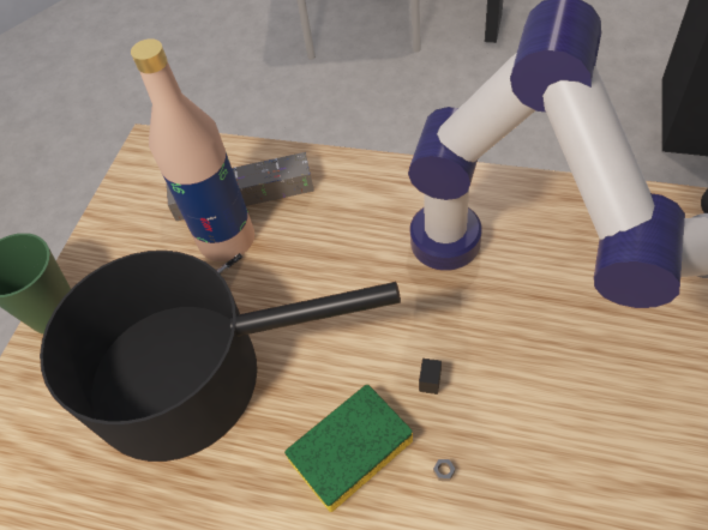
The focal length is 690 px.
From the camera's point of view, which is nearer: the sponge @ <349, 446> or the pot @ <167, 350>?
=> the sponge
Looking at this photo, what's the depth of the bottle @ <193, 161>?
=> 73.3 centimeters
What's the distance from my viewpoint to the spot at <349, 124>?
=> 227.6 centimeters
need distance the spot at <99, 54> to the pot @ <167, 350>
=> 215.5 centimeters
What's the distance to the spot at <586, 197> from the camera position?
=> 57.6 centimeters
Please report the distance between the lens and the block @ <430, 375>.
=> 73.3 centimeters
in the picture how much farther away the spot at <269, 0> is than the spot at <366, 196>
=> 179.1 centimeters
